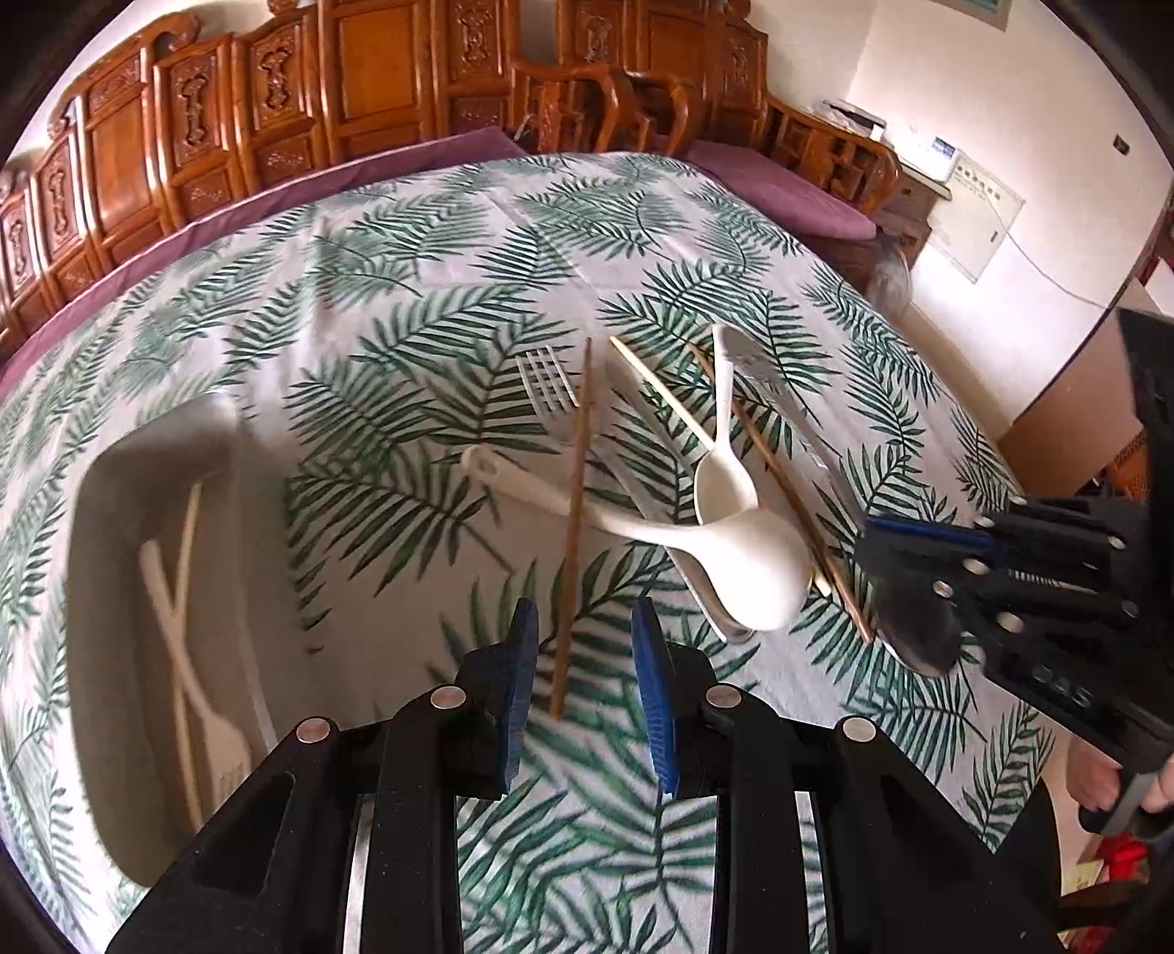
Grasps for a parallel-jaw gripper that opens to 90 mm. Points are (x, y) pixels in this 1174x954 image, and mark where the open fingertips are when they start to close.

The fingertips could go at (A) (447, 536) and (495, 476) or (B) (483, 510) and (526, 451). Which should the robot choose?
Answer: B

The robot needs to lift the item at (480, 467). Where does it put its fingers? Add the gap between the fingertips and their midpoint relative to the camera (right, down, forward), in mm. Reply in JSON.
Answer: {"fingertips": [[484, 508], [511, 448]], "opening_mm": 36, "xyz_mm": [-41, -11, 208]}

